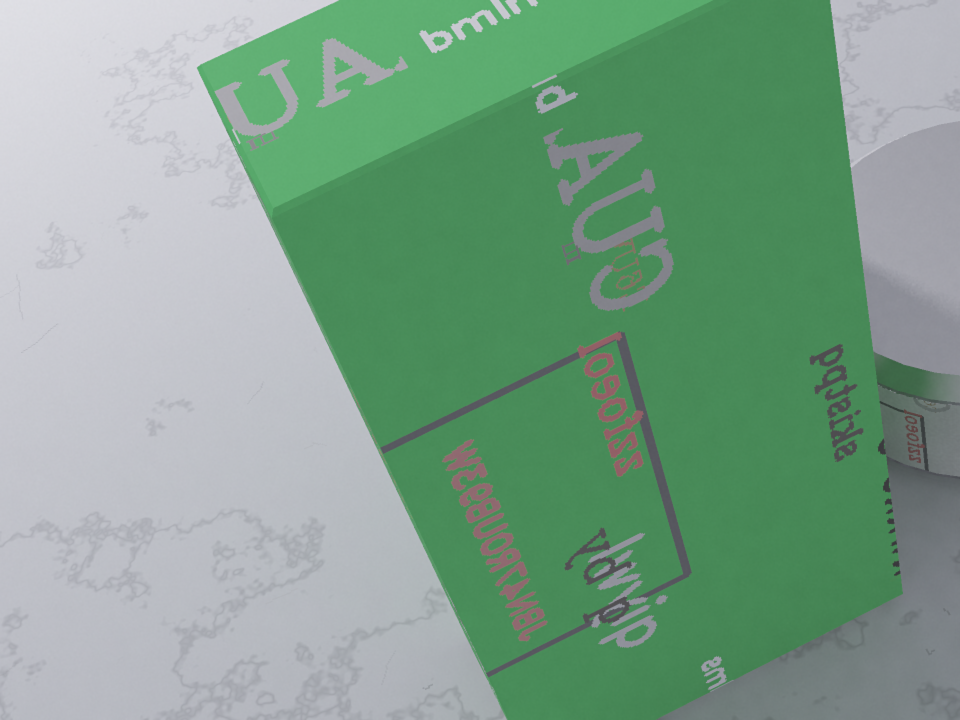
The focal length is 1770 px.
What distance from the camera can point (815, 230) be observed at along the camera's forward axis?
28.9 cm

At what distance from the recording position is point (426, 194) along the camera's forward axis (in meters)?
0.25

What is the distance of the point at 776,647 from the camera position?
36.9cm

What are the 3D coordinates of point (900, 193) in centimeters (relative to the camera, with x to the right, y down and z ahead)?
(9.5, -3.8, 40.2)

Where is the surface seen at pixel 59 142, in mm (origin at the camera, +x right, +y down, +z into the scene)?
(-130, -67, 549)

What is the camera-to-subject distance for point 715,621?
0.35m

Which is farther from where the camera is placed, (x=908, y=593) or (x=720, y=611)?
(x=908, y=593)

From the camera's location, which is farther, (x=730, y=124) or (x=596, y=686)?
(x=596, y=686)

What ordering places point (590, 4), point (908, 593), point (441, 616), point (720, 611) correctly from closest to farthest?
point (590, 4) → point (720, 611) → point (908, 593) → point (441, 616)

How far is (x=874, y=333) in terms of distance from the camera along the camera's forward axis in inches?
14.86

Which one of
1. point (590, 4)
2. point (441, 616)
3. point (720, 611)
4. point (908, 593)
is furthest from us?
point (441, 616)

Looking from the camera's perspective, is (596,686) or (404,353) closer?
(404,353)

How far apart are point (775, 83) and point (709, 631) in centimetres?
13.2

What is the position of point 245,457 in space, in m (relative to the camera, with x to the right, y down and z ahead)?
(-0.059, 0.025, 0.446)

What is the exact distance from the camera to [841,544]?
13.90 inches

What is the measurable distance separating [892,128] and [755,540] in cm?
16.6

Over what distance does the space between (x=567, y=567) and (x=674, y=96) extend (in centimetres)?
10.1

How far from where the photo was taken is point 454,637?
39.6cm

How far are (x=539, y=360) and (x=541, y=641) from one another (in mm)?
74

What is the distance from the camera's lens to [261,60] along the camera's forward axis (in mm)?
267

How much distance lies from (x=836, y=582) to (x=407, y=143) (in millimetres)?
161

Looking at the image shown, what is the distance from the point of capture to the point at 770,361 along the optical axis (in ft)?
1.01

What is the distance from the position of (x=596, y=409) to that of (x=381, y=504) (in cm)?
13.8
